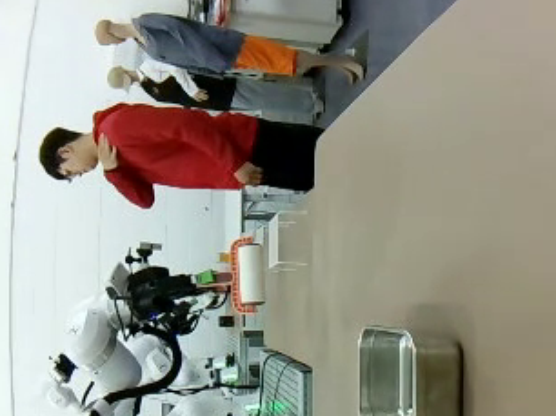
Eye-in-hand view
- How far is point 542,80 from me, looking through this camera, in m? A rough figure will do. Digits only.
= 0.50
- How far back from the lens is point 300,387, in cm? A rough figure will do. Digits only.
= 220
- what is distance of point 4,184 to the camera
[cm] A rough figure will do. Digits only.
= 442
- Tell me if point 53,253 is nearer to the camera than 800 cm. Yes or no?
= yes
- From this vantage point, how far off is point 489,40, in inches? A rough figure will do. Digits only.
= 23
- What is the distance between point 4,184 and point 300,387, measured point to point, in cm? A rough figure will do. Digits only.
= 310
